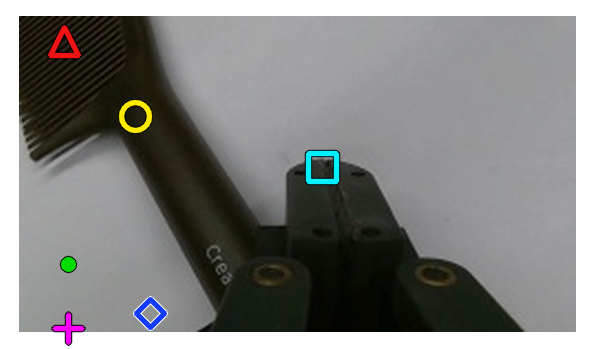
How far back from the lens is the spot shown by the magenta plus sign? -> ~12 centimeters
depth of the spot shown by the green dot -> ~13 centimeters
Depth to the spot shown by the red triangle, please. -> ~15 centimeters
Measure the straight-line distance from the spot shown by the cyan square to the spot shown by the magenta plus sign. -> ~8 centimeters
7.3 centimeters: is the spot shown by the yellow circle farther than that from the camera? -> Yes
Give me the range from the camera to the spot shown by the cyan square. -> ~11 centimeters
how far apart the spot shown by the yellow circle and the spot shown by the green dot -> ~4 centimeters
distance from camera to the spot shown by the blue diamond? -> ~12 centimeters
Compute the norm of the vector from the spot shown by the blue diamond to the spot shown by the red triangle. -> ~9 centimeters
